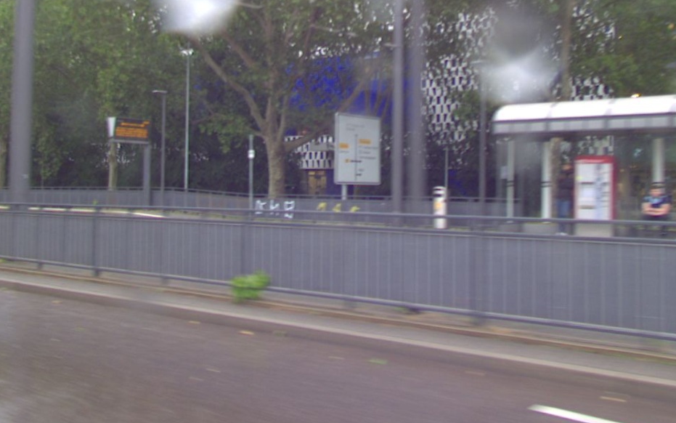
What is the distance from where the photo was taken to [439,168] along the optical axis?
4649cm

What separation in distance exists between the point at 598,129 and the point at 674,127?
180 centimetres

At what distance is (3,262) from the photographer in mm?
11313

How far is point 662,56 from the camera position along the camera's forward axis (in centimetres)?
3076

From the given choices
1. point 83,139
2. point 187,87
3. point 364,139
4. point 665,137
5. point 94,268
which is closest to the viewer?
point 94,268

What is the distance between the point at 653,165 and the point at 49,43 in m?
36.1

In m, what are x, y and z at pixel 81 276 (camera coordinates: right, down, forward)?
(-3.44, 0.84, 9.74)

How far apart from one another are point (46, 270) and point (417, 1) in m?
6.69

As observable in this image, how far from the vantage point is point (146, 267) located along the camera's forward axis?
29.9ft

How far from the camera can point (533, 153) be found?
41419 mm

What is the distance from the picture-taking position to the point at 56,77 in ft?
158

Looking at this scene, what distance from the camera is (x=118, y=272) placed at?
381 inches

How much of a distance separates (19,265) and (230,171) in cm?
4405

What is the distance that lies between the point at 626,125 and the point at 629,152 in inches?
73.3

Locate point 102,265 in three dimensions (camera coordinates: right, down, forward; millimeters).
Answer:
(-3149, 689, 9683)

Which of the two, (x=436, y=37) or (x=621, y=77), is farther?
(x=436, y=37)

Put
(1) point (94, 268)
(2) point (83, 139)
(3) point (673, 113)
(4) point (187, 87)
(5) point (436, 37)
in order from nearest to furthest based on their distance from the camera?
(1) point (94, 268)
(3) point (673, 113)
(4) point (187, 87)
(5) point (436, 37)
(2) point (83, 139)

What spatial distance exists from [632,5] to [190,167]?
34265 mm

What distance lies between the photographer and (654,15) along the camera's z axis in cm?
3412

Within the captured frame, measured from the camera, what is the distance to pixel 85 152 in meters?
64.2

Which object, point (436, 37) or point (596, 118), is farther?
point (436, 37)

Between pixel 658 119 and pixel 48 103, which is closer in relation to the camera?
pixel 658 119

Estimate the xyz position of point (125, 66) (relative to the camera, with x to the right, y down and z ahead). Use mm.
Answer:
(-9709, -6423, 32621)
